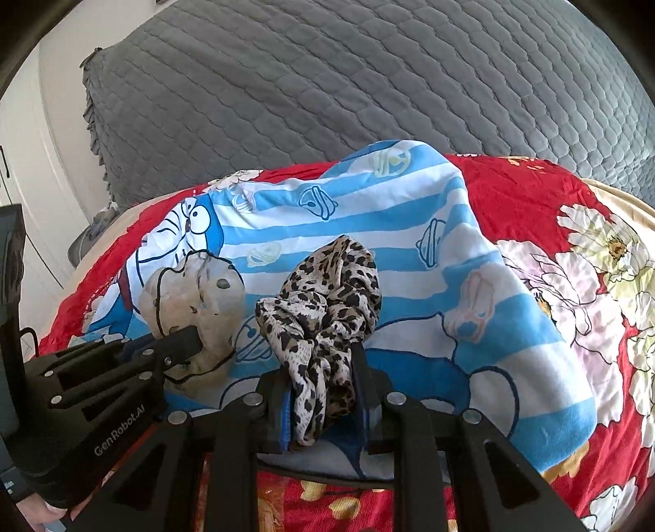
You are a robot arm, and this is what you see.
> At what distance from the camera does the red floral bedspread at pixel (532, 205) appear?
roughly 18.3 cm
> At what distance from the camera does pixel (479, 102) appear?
roughly 29.4 cm
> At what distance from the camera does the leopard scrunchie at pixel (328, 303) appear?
roughly 12.1 cm
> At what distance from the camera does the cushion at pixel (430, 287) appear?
roughly 15.3 cm
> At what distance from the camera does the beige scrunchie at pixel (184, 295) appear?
roughly 13.8 cm
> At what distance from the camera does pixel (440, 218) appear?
roughly 16.2 cm
